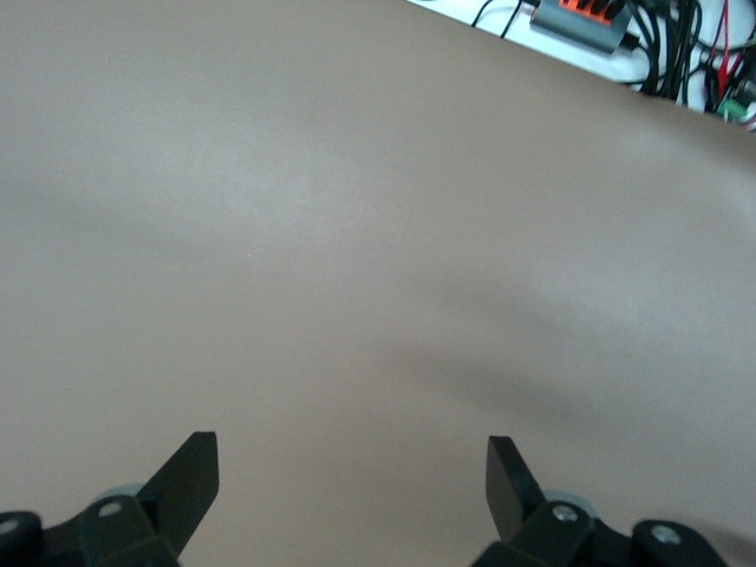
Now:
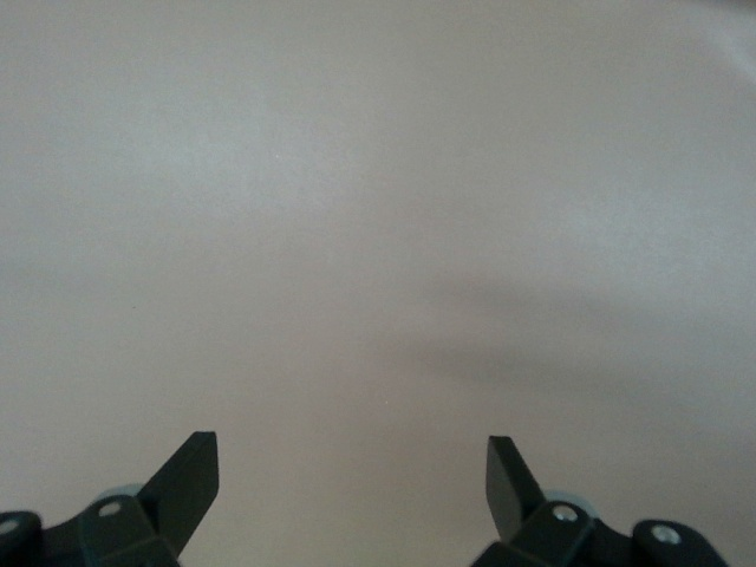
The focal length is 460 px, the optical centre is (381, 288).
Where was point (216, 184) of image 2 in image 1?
[176, 273]
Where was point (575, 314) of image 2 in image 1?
[549, 480]
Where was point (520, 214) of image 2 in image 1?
[505, 361]
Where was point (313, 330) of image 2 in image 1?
[256, 448]
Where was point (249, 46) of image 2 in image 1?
[238, 132]
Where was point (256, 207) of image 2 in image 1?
[216, 305]
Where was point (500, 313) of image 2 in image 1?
[465, 465]
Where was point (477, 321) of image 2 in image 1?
[439, 470]
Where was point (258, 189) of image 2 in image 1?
[221, 286]
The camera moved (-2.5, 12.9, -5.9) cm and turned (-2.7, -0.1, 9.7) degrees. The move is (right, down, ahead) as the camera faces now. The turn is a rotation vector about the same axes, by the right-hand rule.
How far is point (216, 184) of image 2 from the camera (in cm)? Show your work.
Match in image 1: (176, 273)
Lens distortion: small
Corrected for the turn = (176, 273) rotated by (2.7, 0.1, -9.7) degrees = (175, 286)
Parallax in y = 286 − 184 = 102 px
Pixels from centre = 286 − 288 = -2 px
Depth = (focal length × move down − pixels from centre × move ahead) ÷ parallax = (460 × 12.9 − (-2) × (-5.9)) ÷ 102 = (5934 − 11.8) ÷ 102 = 5922.2 ÷ 102 = 58.1 cm
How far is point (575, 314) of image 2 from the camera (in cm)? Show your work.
Match in image 1: (549, 480)
Lens distortion: small
Corrected for the turn = (549, 480) rotated by (2.7, 0.1, -9.7) degrees = (575, 425)
Parallax in y = 425 − 314 = 111 px
Pixels from centre = 425 − 288 = 137 px
Depth = (focal length × move down − pixels from centre × move ahead) ÷ parallax = (460 × 12.9 − 137 × (-5.9)) ÷ 111 = (5934 − (-808.3)) ÷ 111 = 6742.3 ÷ 111 = 60.7 cm
